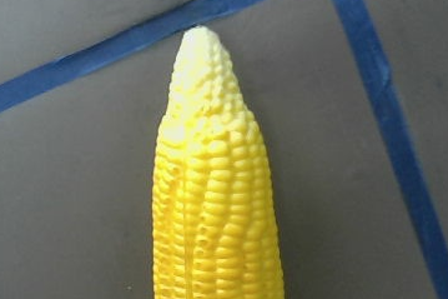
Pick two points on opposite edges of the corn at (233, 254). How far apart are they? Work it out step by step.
Real span ≈ 4.5 cm
Endpoints: (154, 259), (277, 252)
Span in the image = √((277 - 154)² + (259 - 252)²) = 123 px
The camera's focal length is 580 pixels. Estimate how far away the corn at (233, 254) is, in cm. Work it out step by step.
Distance = focal length × real span / span in the image = 580 × 4.5 / 123 = 21.2 cm
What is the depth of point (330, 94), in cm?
22.2
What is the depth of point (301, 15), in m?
0.215
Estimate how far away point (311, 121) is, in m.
0.226
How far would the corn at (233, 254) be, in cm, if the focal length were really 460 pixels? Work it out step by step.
Distance = focal length × real span / span in the image = 460 × 4.5 / 123 = 16.8 cm
